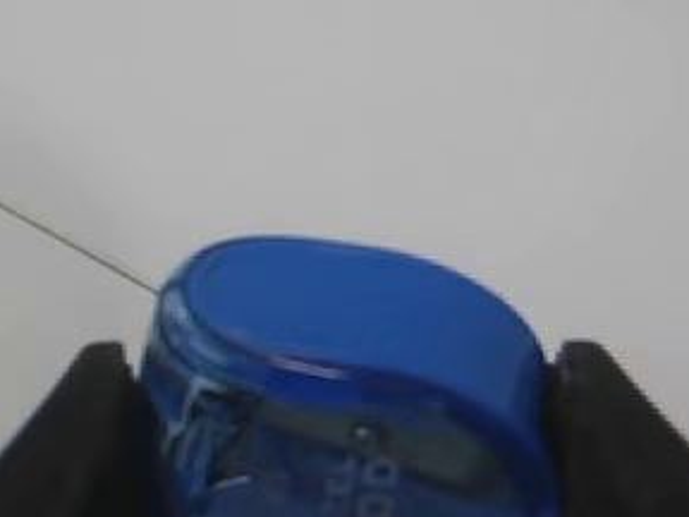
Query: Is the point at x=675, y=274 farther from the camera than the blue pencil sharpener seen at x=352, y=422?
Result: Yes.
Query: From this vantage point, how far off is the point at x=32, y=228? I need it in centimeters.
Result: About 36.6 centimeters.
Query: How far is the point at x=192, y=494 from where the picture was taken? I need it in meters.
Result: 0.112 meters from the camera.
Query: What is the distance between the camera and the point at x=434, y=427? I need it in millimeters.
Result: Its depth is about 107 millimeters.
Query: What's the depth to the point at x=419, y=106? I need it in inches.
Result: 16.6 inches, roughly.
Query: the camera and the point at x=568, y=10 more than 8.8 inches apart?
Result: Yes.
